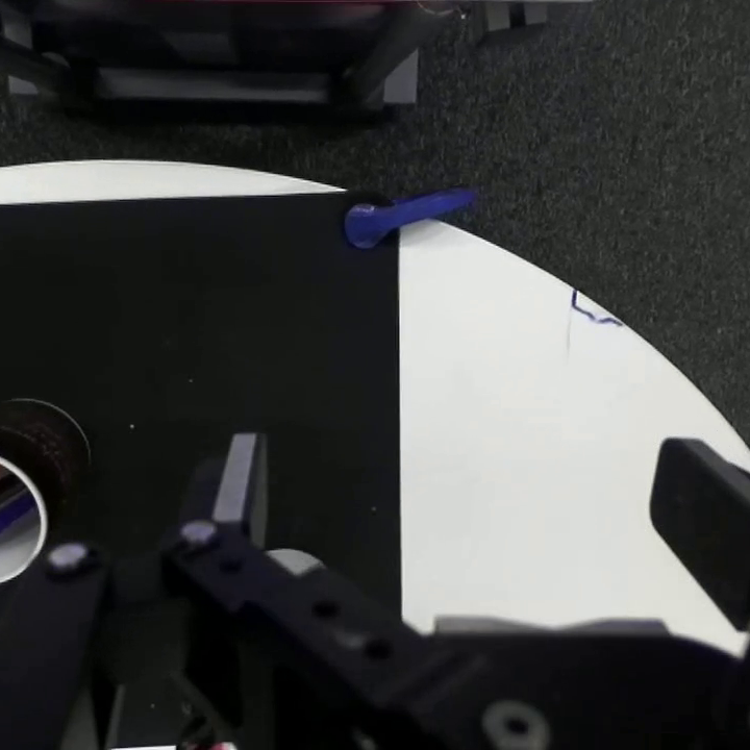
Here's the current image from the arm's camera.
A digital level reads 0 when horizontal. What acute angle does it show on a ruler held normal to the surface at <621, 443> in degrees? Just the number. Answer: 90
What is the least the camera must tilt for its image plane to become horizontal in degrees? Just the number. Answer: 17
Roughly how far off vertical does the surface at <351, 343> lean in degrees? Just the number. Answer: 90
